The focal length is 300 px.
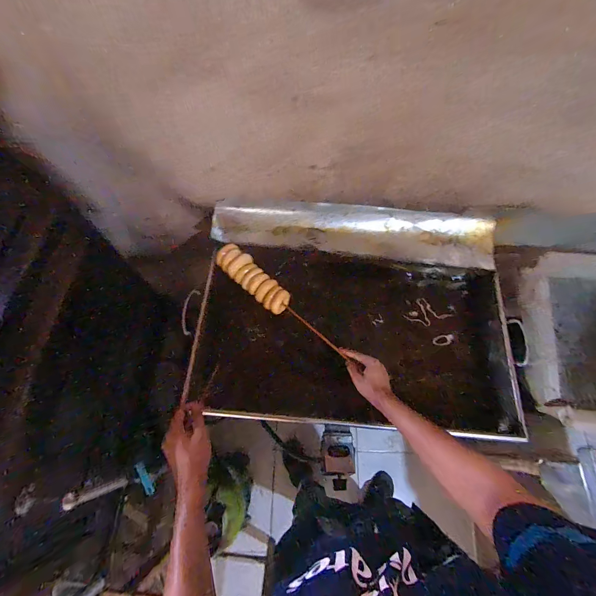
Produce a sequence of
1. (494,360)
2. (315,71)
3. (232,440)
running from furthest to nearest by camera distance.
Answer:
(232,440) → (494,360) → (315,71)

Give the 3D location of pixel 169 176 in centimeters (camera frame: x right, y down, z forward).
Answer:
(-34.3, -32.5, 80.3)

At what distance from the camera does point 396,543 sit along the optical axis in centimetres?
79.7

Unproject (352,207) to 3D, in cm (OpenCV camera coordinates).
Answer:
(16.0, -26.8, 89.3)

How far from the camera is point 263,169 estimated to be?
781mm

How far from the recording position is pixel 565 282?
3.173ft

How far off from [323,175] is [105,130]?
20.79 inches

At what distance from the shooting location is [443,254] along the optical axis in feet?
3.064

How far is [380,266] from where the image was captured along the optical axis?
94.9 centimetres

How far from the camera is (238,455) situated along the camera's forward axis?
1.449 meters

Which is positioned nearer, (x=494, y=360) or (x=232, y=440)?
(x=494, y=360)

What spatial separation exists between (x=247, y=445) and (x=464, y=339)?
1.132 metres

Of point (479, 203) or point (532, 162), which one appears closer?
point (532, 162)

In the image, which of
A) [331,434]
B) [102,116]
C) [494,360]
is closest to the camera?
[102,116]

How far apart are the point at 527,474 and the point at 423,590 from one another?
0.540 meters

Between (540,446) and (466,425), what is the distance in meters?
0.273

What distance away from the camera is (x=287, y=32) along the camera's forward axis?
52.5 cm

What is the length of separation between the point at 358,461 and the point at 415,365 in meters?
0.779

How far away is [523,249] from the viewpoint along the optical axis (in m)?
0.923

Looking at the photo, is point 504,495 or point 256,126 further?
point 504,495

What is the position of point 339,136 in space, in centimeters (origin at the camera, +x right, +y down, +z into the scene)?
(9.3, -36.1, 67.6)

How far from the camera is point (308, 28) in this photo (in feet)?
1.703

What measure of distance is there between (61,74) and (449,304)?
3.574 feet
